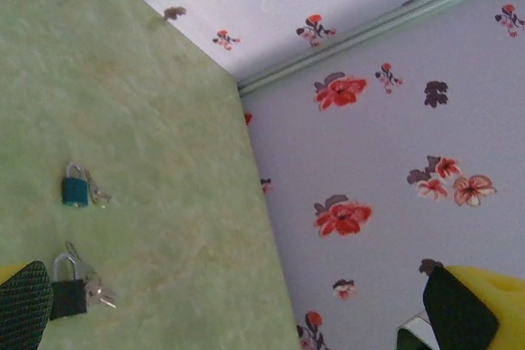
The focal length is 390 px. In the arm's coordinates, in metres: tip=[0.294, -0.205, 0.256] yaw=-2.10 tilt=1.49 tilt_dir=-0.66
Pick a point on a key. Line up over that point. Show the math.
Key: pixel (95, 288)
Going straight down, the gripper lands: left of the picture
Gap right in the picture ≈ 0.145 m
Gap up in the picture ≈ 0.135 m
Picture right, in the arm's axes = (cos(yaw), sin(yaw)) = (cos(-2.10), sin(-2.10)) = (-0.505, -0.863)
Picture up, in the arm's axes = (-sin(yaw), cos(yaw)) = (0.863, -0.505)
Move = gap right × picture right + gap up × picture up = 0.145 × (-0.505, -0.863) + 0.135 × (0.863, -0.505) = (0.043, -0.193) m
Goal = tip + move = (0.294, -0.205) + (0.043, -0.193) = (0.337, -0.398) m
Distance to move = √(0.043² + (-0.193)²) = 0.198 m
Lined up before moving (within 0.02 m)? 0.198 ≥ 0.02, so no
